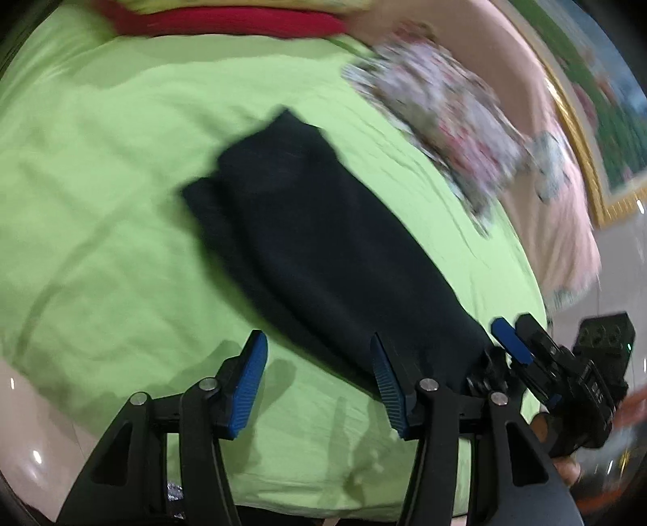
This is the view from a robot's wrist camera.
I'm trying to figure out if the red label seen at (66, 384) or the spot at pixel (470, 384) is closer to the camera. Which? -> Red label not found
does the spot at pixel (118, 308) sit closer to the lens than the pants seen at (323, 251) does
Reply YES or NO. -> YES
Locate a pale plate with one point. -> Not in frame
